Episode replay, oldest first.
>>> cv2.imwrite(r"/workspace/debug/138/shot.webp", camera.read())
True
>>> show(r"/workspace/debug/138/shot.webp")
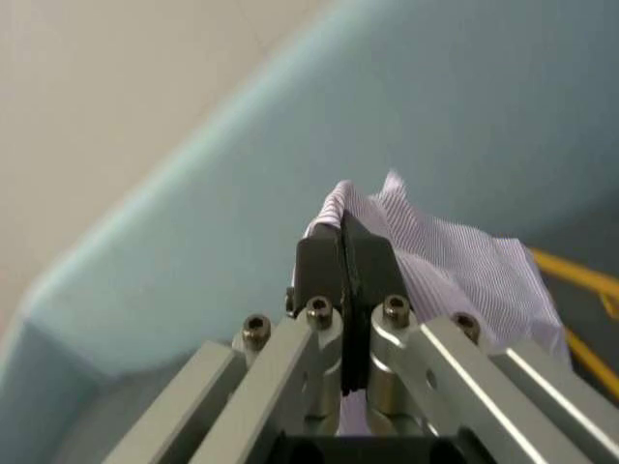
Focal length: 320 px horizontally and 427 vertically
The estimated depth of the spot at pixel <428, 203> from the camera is 53 centimeters.
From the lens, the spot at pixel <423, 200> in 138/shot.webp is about 53 centimeters away.
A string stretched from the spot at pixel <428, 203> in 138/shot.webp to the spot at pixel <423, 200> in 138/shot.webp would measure 1 centimeter.
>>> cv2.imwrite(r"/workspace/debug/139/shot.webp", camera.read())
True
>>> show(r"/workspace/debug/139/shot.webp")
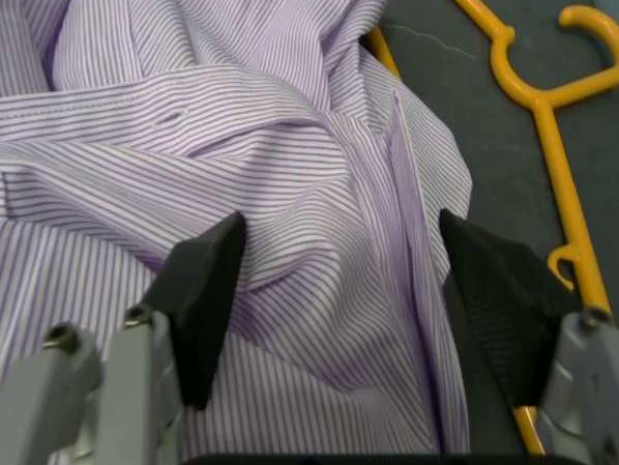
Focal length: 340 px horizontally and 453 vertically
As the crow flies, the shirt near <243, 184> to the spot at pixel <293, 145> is 3 centimeters.
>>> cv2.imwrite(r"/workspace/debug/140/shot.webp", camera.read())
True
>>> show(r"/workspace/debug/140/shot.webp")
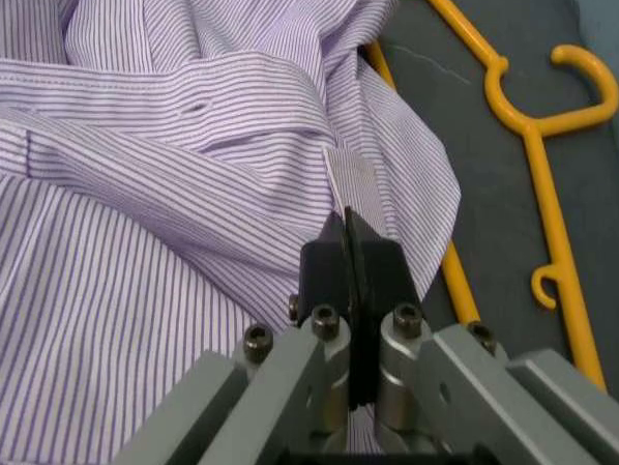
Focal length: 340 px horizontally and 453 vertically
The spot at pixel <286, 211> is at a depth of 15 centimeters.
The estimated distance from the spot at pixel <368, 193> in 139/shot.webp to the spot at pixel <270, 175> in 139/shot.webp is 5 centimeters.
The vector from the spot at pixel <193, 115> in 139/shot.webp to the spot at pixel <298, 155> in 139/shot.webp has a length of 5 centimeters.
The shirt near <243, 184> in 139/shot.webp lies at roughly 16 centimeters from the camera.
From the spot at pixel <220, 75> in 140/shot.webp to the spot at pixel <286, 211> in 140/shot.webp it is 6 centimeters.
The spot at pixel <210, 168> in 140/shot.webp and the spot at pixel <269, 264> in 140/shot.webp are 4 centimeters apart.
